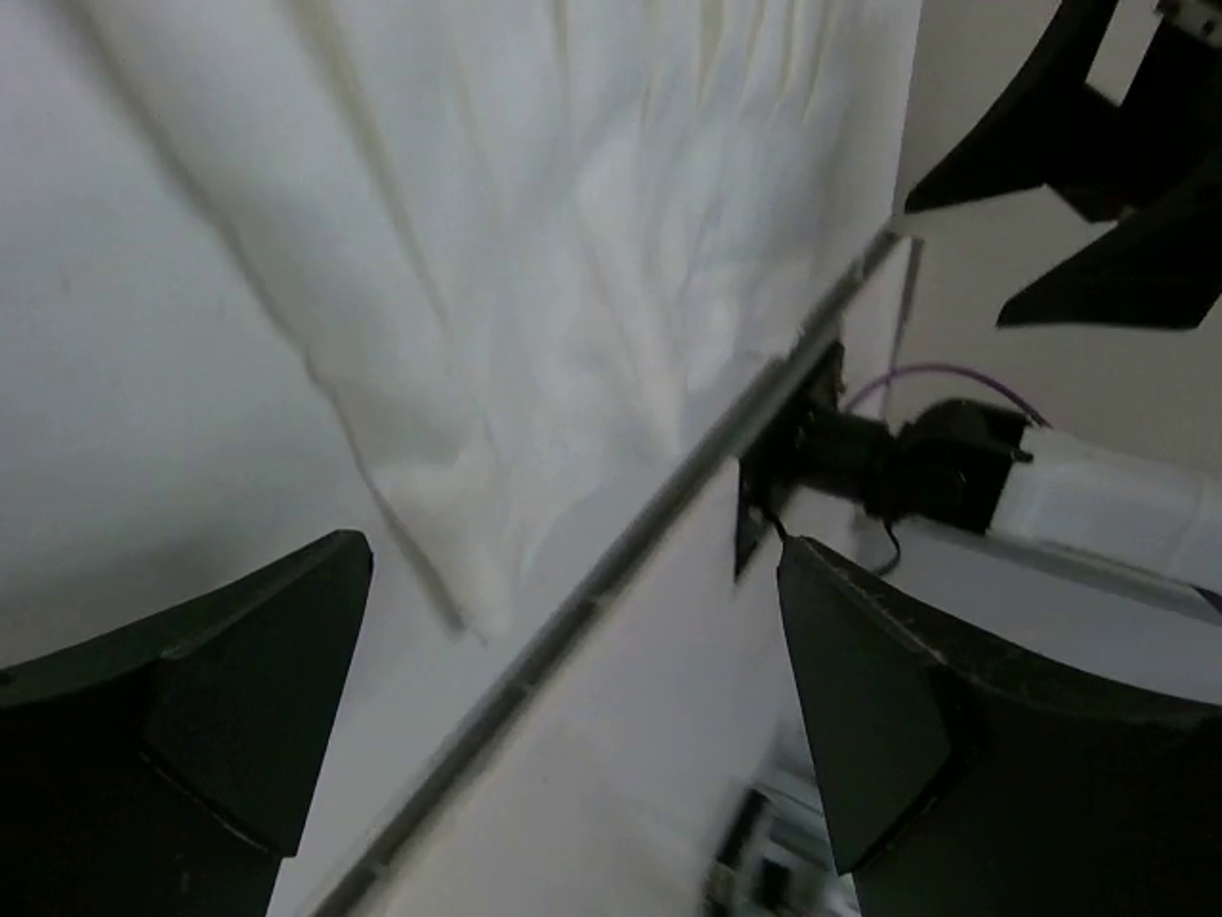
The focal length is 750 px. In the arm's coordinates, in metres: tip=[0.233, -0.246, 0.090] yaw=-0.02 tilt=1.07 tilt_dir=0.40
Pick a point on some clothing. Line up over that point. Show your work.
Clothing: at (575, 230)
Where the gripper would land: (300, 451)
Error right in the image ≈ 0.120 m
Error up in the image ≈ 0.031 m
Image right, in the arm's axes = (cos(yaw), sin(yaw)) = (cos(-0.02), sin(-0.02)) = (1.000, -0.020)
Image up, in the arm's axes = (-sin(yaw), cos(yaw)) = (0.020, 1.000)
Move = error right × image right + error up × image up = 0.120 × (1.000, -0.020) + 0.031 × (0.020, 1.000) = (0.121, 0.029) m
Goal = tip + move = (0.233, -0.246) + (0.121, 0.029) = (0.354, -0.217) m
Distance to move = √(0.121² + 0.029²) = 0.124 m
Lined up before the move (within 0.02 m)? 0.124 ≥ 0.02, so no
